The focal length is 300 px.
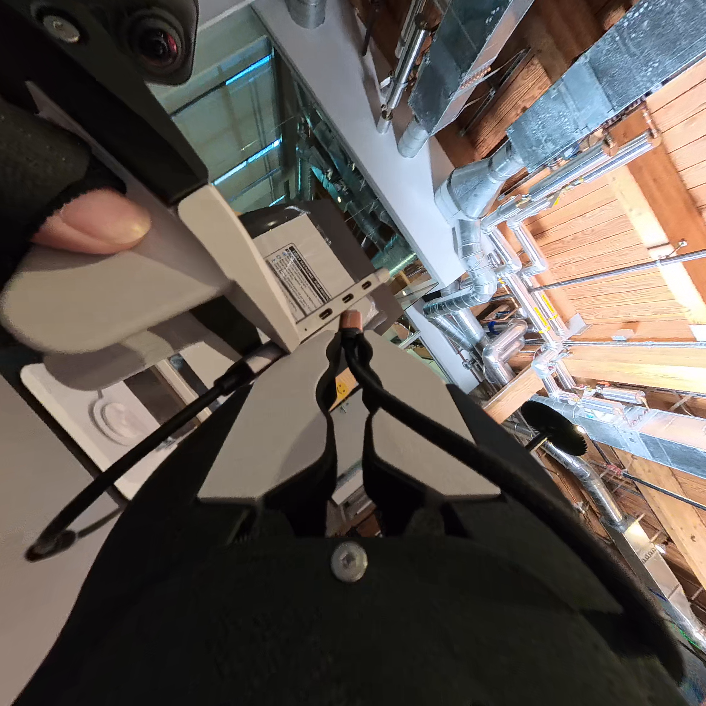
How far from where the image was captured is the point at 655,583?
3734mm

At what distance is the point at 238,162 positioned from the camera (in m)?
4.883

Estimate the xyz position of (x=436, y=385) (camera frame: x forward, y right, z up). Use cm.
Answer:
(9.4, 2.6, -1.0)

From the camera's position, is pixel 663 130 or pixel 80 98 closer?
pixel 80 98

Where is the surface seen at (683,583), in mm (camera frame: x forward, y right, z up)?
(4394, 4778, -3311)

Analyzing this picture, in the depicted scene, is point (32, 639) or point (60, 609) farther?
point (60, 609)

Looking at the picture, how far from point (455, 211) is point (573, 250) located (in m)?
1.147

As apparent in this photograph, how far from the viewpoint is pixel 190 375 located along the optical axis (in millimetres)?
391

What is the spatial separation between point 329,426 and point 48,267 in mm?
77

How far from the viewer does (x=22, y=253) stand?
0.069 metres

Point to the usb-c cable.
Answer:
[410,418]

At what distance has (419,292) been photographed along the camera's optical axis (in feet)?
10.967

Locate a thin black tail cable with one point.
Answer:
[148, 442]

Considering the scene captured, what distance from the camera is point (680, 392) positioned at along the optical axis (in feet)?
8.857

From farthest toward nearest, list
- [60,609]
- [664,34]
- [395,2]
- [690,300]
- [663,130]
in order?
[395,2]
[690,300]
[663,130]
[664,34]
[60,609]

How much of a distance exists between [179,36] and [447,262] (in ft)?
9.921

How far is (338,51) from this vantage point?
2.651 metres

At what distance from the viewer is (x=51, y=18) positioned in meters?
0.065

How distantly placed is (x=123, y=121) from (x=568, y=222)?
11.058 feet
